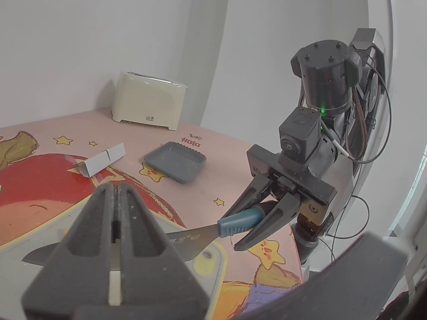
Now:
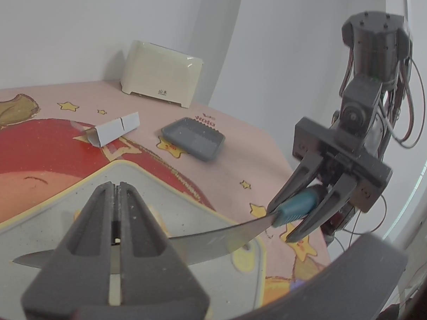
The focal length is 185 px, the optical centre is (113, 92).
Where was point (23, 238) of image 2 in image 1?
[31, 249]
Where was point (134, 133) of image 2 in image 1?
[120, 162]
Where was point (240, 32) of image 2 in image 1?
[227, 48]
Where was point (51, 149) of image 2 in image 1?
[49, 181]
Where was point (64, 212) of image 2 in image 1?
[60, 230]
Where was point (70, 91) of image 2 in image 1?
[64, 124]
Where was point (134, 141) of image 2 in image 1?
[119, 169]
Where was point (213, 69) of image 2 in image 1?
[204, 85]
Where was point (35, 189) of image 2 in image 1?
[38, 213]
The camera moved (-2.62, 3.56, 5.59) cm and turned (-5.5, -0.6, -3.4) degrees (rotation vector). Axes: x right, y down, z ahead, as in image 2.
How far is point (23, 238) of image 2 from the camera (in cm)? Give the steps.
Same point in image 1: (31, 249)
Lens distortion: too large to triangulate
Depth by eye ~ 10.4 cm
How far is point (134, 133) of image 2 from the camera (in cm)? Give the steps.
Same point in image 1: (120, 162)
Lens distortion: small
With the camera's turn undone = (120, 162) rotated by (5.5, 0.6, 3.4) degrees = (118, 143)
Disparity in x = 118 - 134 = -16 px
Pixels from centre = 118 - 113 = 5 px
Depth = (focal length * move right - pixels from centre * move ahead) / disparity = (185 * (-2.62) - 5 * 5.59) / (-16) = (-484.7 - 27.95) / (-16) = -512.65 / (-16) = 32.0 cm
